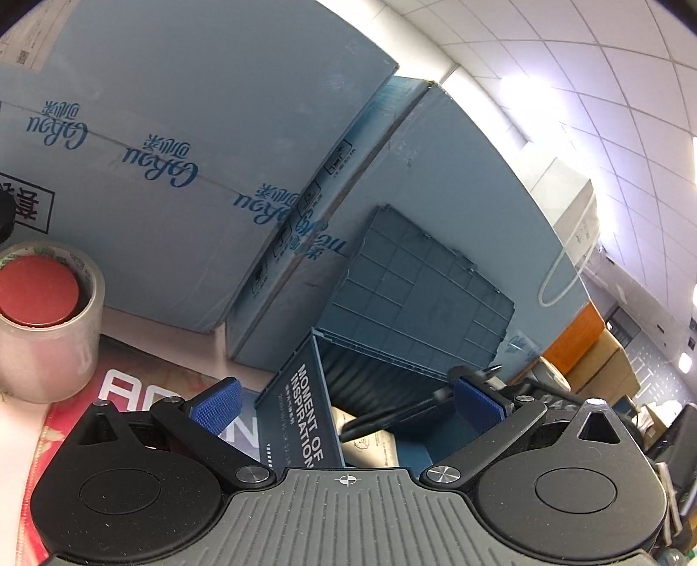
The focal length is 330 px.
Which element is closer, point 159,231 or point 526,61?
point 159,231

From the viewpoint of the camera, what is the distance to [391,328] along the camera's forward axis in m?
0.247

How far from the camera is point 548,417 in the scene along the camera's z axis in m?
0.086

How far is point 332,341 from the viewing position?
0.738ft

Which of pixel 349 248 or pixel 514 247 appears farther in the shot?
pixel 514 247

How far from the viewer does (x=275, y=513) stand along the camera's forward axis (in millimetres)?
50

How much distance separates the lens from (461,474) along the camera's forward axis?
62mm

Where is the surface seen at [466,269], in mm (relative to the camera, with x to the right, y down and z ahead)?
(102, -27, 269)

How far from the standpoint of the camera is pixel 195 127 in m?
0.164

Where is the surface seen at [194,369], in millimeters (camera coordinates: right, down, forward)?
(-125, 56, 240)

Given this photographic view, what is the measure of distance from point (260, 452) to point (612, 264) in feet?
22.201

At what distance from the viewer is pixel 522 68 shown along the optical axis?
2.171 metres

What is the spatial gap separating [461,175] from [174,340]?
0.264 m

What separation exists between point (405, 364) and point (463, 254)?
10.5 cm

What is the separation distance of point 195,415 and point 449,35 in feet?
12.872

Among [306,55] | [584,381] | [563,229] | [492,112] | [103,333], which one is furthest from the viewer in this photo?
[492,112]

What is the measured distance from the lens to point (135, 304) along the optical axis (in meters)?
0.227

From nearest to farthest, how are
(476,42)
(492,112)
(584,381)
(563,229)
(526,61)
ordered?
(563,229), (584,381), (526,61), (476,42), (492,112)

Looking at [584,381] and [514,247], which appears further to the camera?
[584,381]

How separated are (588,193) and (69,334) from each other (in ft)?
1.598

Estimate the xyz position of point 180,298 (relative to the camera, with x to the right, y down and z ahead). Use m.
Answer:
(-0.138, -0.002, 0.242)

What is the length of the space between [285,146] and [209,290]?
128 millimetres

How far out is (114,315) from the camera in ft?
0.718
